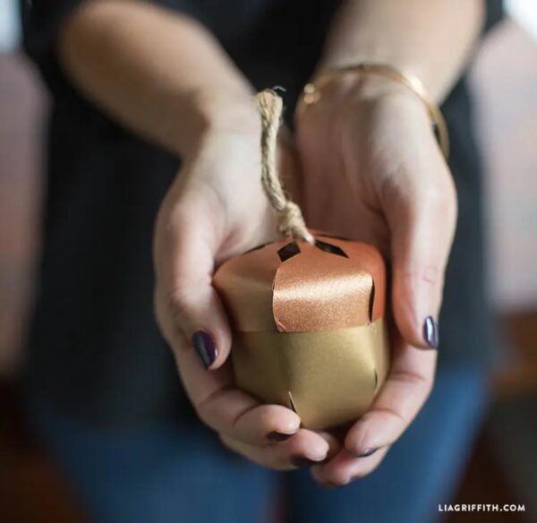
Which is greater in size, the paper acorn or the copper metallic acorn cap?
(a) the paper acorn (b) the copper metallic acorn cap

a

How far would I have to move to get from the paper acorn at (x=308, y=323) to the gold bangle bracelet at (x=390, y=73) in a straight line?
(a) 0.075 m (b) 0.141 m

b

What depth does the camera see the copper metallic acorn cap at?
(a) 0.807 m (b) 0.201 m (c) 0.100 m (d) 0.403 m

d

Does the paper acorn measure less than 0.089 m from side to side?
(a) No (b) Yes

b

